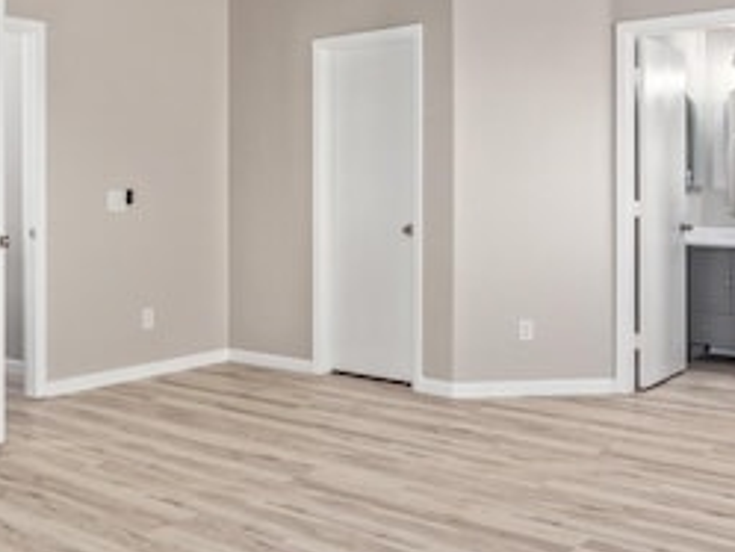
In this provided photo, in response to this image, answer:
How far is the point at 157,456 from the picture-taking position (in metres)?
4.12

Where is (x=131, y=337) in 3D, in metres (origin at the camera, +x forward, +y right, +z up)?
(5.66, -1.42, -0.36)

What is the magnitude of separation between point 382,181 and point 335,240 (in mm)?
518

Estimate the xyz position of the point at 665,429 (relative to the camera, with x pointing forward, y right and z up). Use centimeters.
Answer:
(449, 143, -72)

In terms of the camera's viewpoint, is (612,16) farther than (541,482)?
Yes

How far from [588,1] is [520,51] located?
0.48 m

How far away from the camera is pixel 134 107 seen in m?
5.57

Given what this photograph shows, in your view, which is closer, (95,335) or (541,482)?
(541,482)

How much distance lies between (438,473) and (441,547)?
0.78m

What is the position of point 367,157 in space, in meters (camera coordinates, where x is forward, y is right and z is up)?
(5.63, 0.00, 0.74)

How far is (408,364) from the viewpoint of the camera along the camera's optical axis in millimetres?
5546

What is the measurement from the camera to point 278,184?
19.6 ft

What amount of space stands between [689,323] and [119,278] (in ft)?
12.1

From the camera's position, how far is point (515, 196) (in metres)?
5.11

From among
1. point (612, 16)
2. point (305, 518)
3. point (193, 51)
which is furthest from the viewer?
point (193, 51)

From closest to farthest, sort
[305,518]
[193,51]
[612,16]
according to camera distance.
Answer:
1. [305,518]
2. [612,16]
3. [193,51]

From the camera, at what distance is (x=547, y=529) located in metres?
3.21

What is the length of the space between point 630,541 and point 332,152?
10.9ft

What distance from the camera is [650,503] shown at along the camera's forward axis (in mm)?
3469

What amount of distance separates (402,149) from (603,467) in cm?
233

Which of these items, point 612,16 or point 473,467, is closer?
point 473,467

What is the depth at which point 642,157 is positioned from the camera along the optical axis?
5073mm

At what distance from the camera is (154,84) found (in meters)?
5.68
